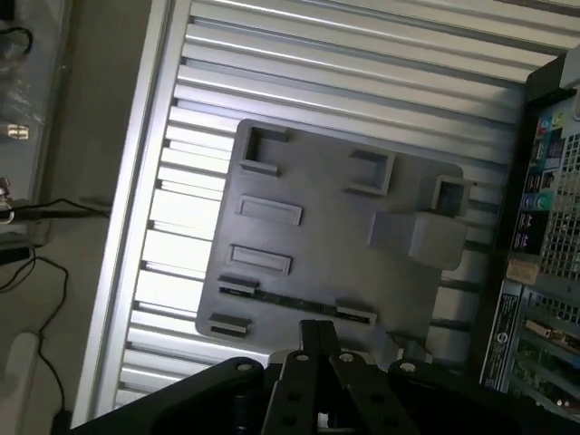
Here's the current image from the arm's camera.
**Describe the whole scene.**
A grey plate with raised brackets lies on a shiny, ribbed metal surface, with a black gripper reaching in from the bottom edge. On the right is what looks like an open computer case, with ports and perforated metal visible. Black cables and other items are on the left, beyond the metal frame.

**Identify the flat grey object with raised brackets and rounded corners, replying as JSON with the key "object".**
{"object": "holder tray"}

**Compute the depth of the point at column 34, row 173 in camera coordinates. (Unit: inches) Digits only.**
43

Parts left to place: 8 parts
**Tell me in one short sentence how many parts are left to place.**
There are 8 parts left to place.

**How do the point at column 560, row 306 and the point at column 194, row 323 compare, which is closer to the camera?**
point at column 560, row 306

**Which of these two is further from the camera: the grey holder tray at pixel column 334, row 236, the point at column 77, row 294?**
point at column 77, row 294

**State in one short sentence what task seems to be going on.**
A gripper seems to be working at a grey fixture beside a computer, possibly to place or remove computer parts.

